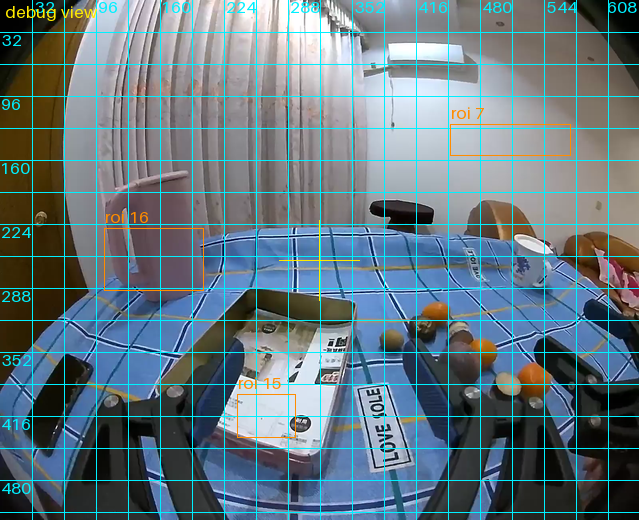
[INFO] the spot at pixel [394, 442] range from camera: 6.6 in
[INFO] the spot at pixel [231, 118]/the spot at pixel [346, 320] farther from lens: the spot at pixel [231, 118]
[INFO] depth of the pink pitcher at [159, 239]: 13.1 in
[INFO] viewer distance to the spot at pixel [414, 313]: 13.5 in
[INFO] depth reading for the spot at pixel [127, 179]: 25.5 in
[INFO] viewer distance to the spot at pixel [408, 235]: 19.6 in
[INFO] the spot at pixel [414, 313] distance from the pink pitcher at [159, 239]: 16.4 in
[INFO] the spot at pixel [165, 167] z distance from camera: 31.0 in
